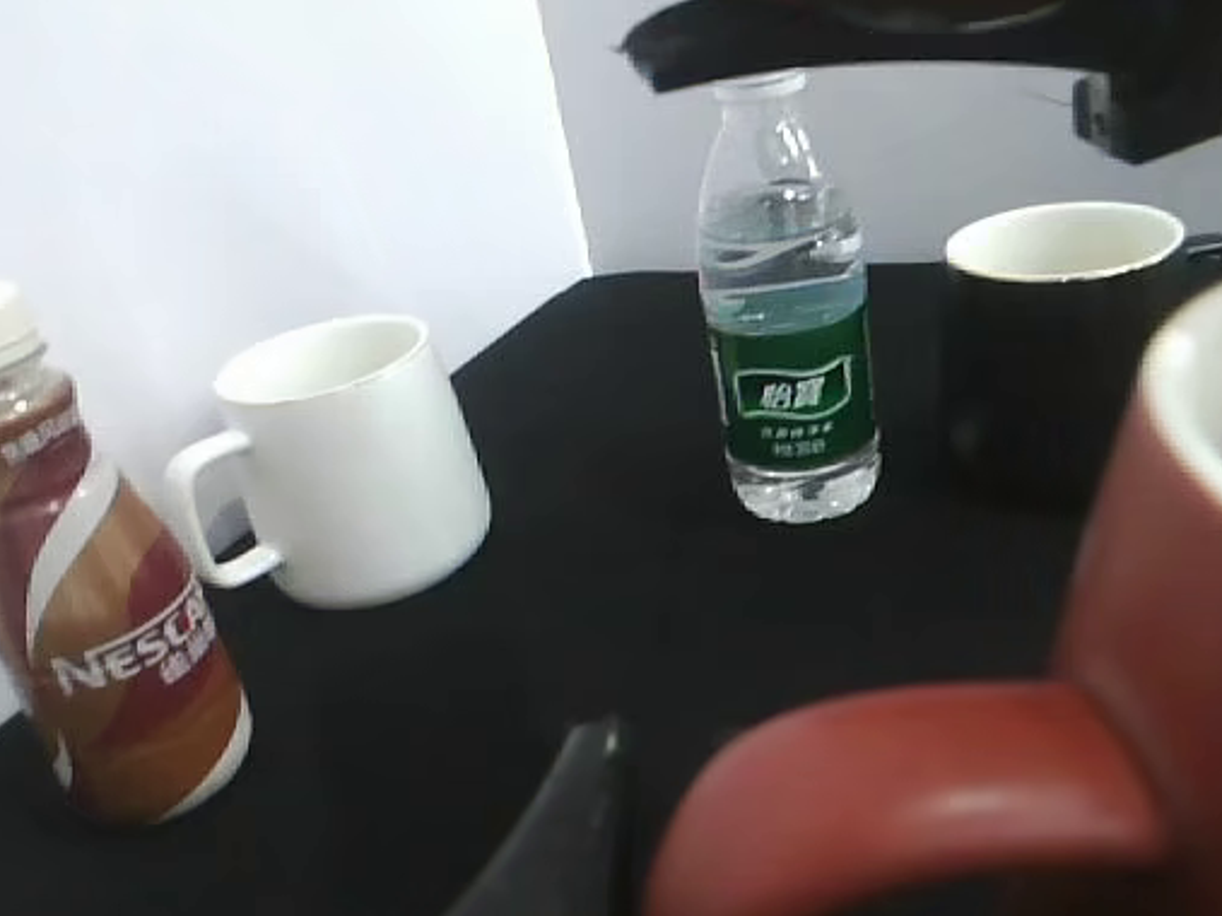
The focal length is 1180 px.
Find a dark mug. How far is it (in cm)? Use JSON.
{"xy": [1064, 345], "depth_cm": 41.5}
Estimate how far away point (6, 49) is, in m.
0.429
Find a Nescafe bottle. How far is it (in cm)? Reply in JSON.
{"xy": [100, 611], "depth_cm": 33.7}
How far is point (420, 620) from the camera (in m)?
0.442
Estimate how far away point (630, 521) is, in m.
0.483
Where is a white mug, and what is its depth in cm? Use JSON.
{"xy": [341, 461], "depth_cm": 43.9}
